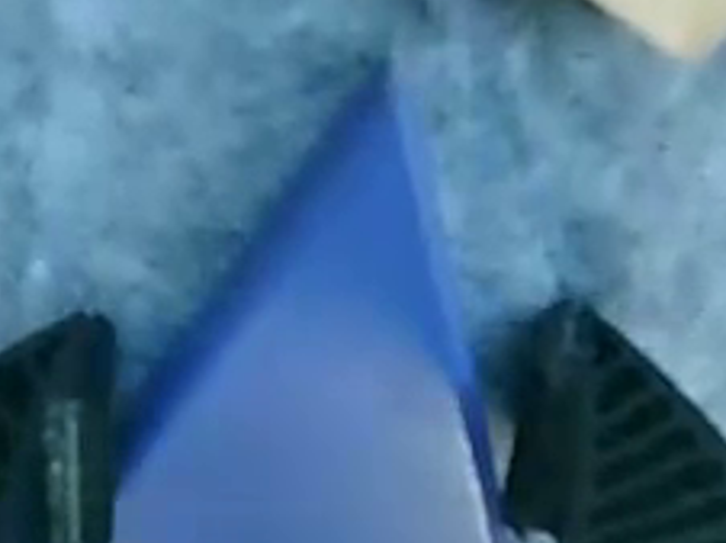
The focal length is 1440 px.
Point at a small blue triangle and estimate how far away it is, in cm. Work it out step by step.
Pixel: (306, 493)
Edges: (118, 486), (479, 407)
Span in pixels = √((479 − 118)² + (486 − 407)²) = 370 px
Physical span ≈ 2.9 cm
Distance = focal length × physical span / span in pixels = 1440 × 2.9 / 370 = 11.3 cm
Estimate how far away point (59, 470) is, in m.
0.107
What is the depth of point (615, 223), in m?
0.111
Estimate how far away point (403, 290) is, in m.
0.106
